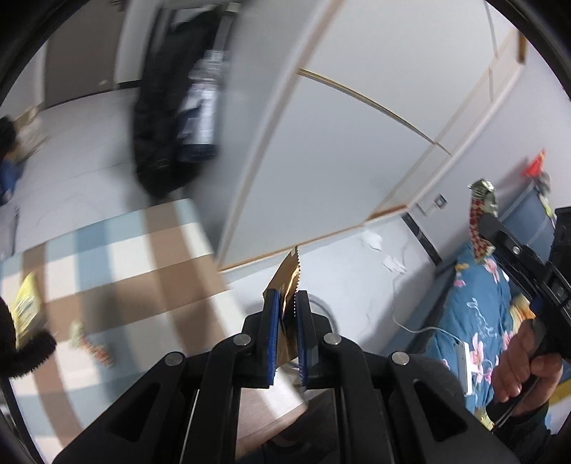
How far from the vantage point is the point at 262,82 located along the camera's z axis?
24.3cm

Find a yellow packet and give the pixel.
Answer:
(27, 307)

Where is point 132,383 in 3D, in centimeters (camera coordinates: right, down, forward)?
(-17.5, 16.2, 16.8)

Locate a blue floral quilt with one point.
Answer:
[471, 314]

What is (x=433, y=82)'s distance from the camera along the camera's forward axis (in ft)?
1.082

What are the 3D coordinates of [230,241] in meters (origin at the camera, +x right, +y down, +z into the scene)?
(-0.127, -0.004, 0.508)

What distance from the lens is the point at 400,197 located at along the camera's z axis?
1087 mm

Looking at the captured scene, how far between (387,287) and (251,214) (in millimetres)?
866

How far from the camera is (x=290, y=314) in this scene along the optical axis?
4.39 inches

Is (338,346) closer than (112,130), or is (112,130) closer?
(338,346)

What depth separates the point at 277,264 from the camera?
0.852 meters

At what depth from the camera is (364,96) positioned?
1.007 ft

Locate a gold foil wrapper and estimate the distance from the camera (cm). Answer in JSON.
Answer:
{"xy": [288, 277], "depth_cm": 11.7}

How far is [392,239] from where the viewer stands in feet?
4.257

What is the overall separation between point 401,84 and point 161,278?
0.542 m

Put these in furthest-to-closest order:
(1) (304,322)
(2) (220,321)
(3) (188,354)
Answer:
(2) (220,321) > (3) (188,354) > (1) (304,322)

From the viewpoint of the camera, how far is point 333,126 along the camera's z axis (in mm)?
346

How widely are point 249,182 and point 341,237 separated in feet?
2.537

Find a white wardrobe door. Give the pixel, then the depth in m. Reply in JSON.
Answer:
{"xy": [339, 143], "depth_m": 0.397}

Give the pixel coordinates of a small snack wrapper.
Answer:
(95,348)

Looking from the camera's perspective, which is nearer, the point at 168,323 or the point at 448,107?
the point at 168,323

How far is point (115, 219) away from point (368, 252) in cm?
111.8
